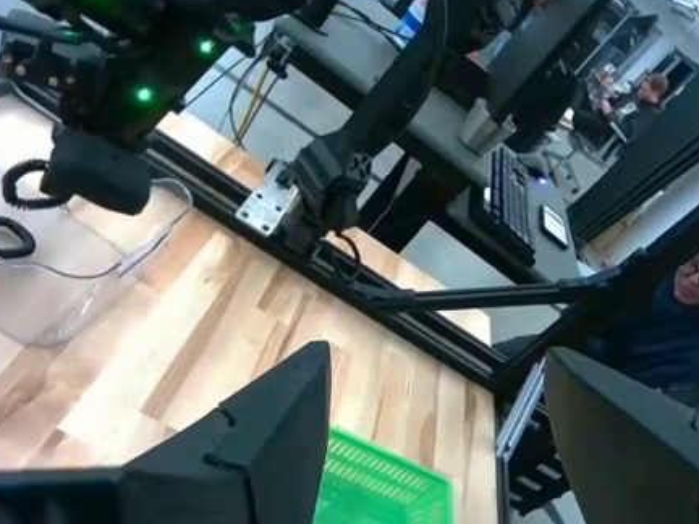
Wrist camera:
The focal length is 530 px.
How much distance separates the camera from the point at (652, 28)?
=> Its depth is about 363 centimeters.
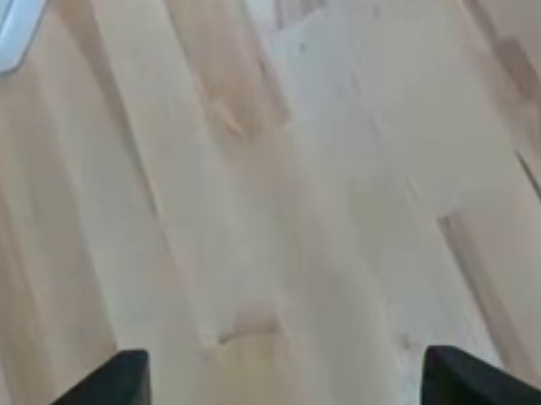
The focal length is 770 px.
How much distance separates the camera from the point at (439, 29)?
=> Its depth is about 39 centimeters.
